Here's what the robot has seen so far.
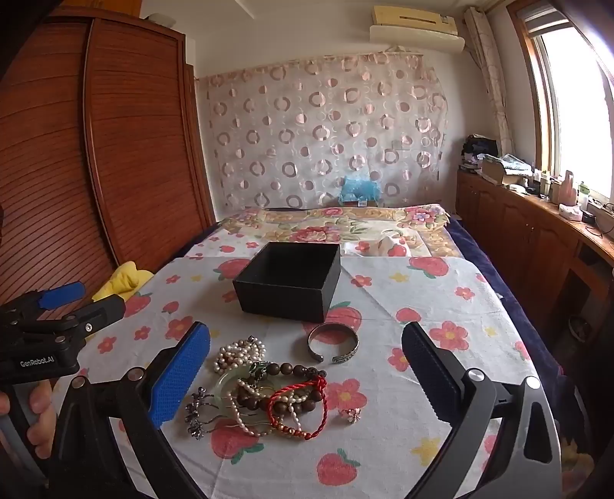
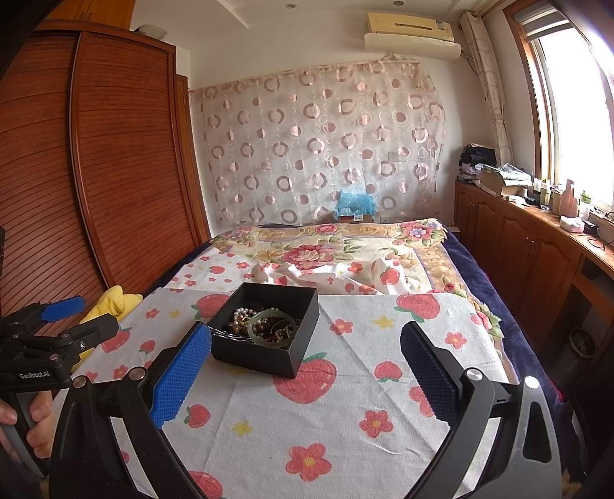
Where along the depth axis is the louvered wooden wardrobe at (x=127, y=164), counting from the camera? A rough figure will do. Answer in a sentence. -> The picture puts the louvered wooden wardrobe at (x=127, y=164) at a depth of 79 centimetres.
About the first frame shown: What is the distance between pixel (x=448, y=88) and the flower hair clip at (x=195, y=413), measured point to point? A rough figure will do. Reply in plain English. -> Straight-line distance, pixel (x=448, y=88) to the flower hair clip at (x=195, y=413): 254 centimetres.
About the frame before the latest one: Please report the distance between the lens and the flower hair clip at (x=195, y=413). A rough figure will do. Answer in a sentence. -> The distance from the camera to the flower hair clip at (x=195, y=413) is 19 centimetres.
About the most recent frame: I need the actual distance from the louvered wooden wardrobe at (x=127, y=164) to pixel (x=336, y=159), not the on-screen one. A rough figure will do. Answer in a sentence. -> The straight-line distance between the louvered wooden wardrobe at (x=127, y=164) and pixel (x=336, y=159) is 164 centimetres.
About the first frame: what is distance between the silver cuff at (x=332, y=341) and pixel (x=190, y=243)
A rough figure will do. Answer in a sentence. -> The actual distance between the silver cuff at (x=332, y=341) and pixel (x=190, y=243) is close to 116 centimetres.
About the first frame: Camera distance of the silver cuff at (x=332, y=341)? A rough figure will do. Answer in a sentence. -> The silver cuff at (x=332, y=341) appears at a camera distance of 28 centimetres.
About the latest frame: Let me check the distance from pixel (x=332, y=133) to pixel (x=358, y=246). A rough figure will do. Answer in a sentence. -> A string stretched from pixel (x=332, y=133) to pixel (x=358, y=246) would measure 118 centimetres.
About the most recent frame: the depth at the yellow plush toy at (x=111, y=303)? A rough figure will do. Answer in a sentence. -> The yellow plush toy at (x=111, y=303) appears at a camera distance of 52 centimetres.
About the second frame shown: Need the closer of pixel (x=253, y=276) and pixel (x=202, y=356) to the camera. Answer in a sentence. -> Between pixel (x=253, y=276) and pixel (x=202, y=356), the one more in the foreground is pixel (x=202, y=356).
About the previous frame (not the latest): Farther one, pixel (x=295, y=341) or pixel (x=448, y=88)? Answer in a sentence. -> Ranking pixel (x=295, y=341) and pixel (x=448, y=88) by depth, the farther comes out as pixel (x=448, y=88).
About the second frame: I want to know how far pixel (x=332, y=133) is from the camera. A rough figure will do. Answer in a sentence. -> Pixel (x=332, y=133) lies at roughly 183 centimetres from the camera.
